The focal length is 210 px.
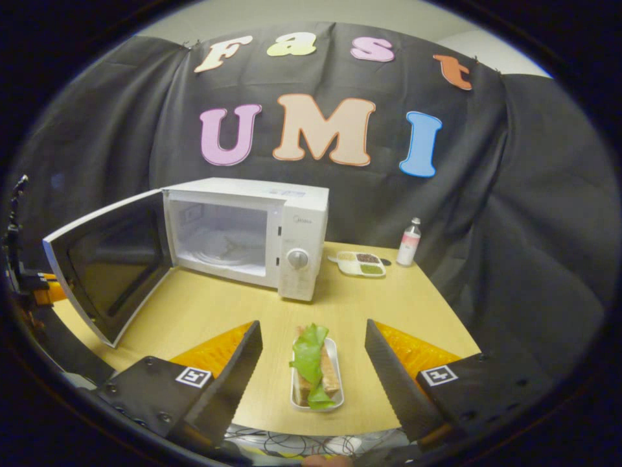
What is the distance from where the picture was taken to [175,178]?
820mm

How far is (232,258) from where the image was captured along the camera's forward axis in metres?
0.561

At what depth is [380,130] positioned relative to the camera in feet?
2.242

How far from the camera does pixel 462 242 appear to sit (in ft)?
2.672

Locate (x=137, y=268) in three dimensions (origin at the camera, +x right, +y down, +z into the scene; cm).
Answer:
(-46.6, 10.4, 40.5)

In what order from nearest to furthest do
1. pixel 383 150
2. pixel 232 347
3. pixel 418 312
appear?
pixel 232 347, pixel 418 312, pixel 383 150

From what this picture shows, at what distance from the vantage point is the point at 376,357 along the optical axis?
110 millimetres

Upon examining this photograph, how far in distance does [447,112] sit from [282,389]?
1.154m

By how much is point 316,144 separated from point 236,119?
0.364 metres

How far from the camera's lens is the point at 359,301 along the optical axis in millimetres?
526

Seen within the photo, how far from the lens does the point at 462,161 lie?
670 mm

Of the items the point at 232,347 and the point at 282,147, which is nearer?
the point at 232,347

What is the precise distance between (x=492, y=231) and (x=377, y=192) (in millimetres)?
581

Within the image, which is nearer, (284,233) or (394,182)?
(284,233)

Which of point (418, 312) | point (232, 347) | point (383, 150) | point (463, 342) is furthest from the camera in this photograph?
point (383, 150)

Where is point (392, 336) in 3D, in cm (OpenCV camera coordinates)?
(5.3, 7.7, 11.3)

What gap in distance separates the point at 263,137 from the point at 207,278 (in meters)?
0.625

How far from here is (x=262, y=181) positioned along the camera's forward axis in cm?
71.5

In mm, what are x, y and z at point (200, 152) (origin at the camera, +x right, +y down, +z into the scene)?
(-491, -411, 765)

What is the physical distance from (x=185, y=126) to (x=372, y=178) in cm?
88.8

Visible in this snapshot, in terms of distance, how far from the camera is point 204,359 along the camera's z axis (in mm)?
82

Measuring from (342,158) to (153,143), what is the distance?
965mm
